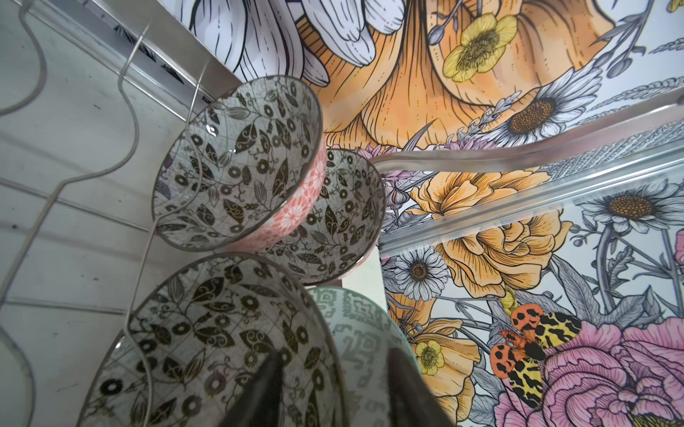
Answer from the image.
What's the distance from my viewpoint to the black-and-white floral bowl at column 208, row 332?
13.4 centimeters

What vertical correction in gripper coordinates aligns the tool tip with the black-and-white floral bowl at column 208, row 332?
down 2.3 centimeters

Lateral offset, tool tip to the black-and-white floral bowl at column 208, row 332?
left 7.0 centimeters

